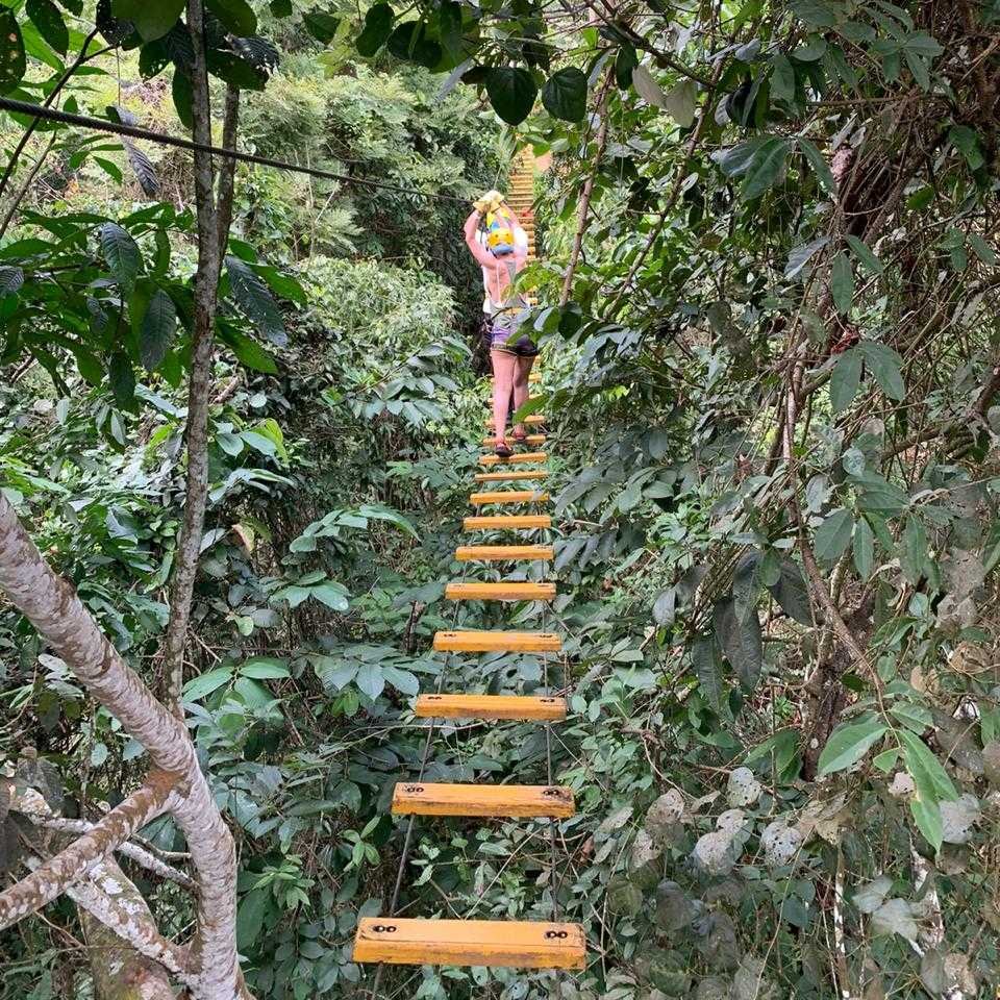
the broad green leaf seen at (740, 642) - width	0.09 meters
length estimate for the broad green leaf seen at (740, 642)	0.20 meters
sensor-to-broad green leaf seen at (740, 642) distance	2.12 meters
